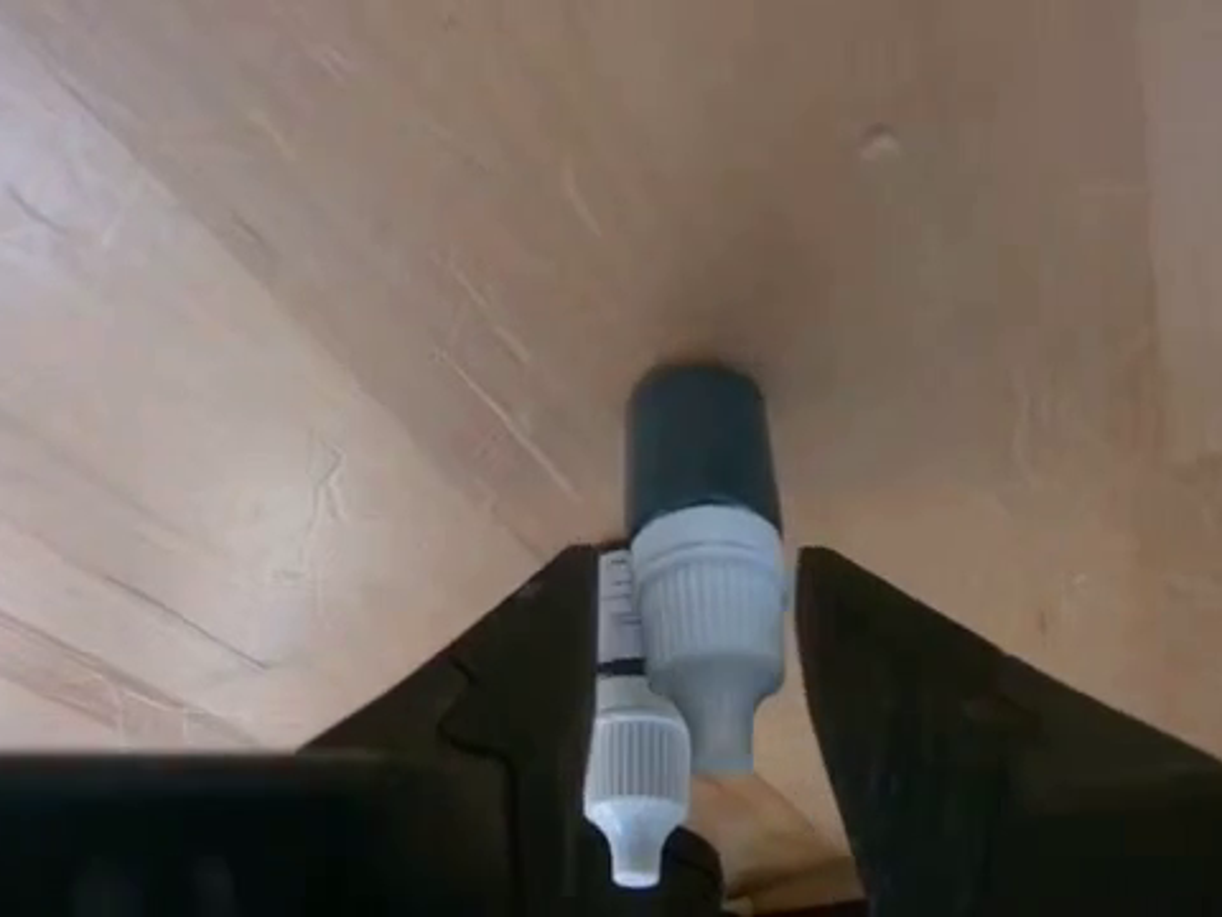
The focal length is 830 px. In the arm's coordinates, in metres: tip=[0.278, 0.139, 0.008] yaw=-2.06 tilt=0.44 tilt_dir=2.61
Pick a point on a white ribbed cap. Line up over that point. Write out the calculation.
White ribbed cap: at (698, 551)
Where the gripper would land: (711, 597)
Offset right in the picture ≈ -0.003 m
Offset up in the picture ≈ 0.018 m
Picture right, in the arm's axes = (cos(yaw), sin(yaw)) = (cos(-2.06), sin(-2.06)) = (-0.470, -0.883)
Picture up, in the arm's axes = (-sin(yaw), cos(yaw)) = (0.883, -0.470)
Move = offset right × picture right + offset up × picture up = -0.003 × (-0.470, -0.883) + 0.018 × (0.883, -0.470) = (0.017, -0.006) m
Target = tip + move = (0.278, 0.139) + (0.017, -0.006) = (0.295, 0.133) m
Distance to move = √(0.017² + (-0.006)²) = 0.018 m
Already lined up (within 0.02 m)? 0.018 < 0.02, so yes
